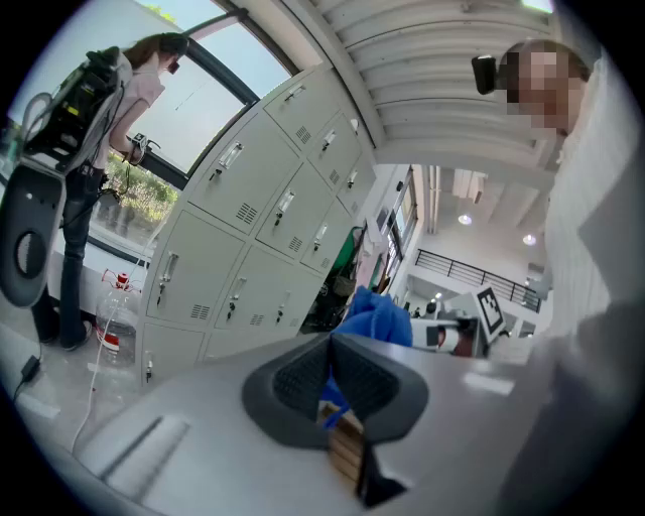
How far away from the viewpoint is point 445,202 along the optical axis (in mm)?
4517

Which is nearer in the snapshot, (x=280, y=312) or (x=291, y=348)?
(x=291, y=348)

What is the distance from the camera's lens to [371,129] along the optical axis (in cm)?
151.1

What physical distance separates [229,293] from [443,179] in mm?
5961

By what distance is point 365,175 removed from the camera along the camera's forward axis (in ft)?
3.325

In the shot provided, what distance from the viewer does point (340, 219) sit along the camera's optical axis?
0.960 metres

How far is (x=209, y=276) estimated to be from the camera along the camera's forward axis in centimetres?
50.1

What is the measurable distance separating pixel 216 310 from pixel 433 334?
73.0 cm

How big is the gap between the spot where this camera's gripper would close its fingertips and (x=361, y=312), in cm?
3.8

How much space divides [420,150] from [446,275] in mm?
5752

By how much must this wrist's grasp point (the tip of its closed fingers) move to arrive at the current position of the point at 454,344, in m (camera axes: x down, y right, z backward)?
(0.038, 0.128, -0.009)

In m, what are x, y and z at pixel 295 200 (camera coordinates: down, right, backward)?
(-0.275, -0.137, -0.685)

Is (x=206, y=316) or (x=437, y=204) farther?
(x=437, y=204)

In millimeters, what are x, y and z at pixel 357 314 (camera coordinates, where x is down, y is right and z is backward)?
(54, 31, -138)

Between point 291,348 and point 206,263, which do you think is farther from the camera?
point 206,263

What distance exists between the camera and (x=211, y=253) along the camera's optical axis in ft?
1.598

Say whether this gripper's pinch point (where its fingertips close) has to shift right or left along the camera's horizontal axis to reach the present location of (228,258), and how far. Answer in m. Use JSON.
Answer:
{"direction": "left", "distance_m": 0.387}

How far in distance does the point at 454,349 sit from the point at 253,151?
739mm

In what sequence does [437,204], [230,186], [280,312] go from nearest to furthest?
[230,186], [280,312], [437,204]

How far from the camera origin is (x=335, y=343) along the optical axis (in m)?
0.098

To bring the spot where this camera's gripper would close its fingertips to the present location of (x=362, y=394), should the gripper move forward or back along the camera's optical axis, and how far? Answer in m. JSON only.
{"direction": "back", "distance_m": 0.041}

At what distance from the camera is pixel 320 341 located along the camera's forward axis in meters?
0.095

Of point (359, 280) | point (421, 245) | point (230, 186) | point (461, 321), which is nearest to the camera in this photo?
point (461, 321)

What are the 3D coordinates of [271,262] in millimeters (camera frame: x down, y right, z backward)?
(21, -251, -694)

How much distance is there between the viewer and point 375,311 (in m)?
0.125

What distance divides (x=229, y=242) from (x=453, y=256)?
22.986 feet

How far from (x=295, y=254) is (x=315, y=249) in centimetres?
14.3
